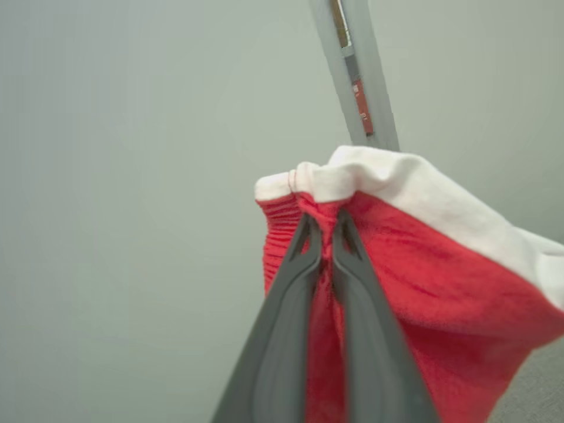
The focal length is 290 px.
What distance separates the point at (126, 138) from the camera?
Approximately 45.5 centimeters.
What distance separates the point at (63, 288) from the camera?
Approximately 53.2 centimeters.
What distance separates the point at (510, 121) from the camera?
Approximately 51.0 centimeters.
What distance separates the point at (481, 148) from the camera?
Approximately 52.5 centimeters.
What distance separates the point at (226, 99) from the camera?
Approximately 45.3 centimeters.
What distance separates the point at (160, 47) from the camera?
Approximately 41.6 centimeters.
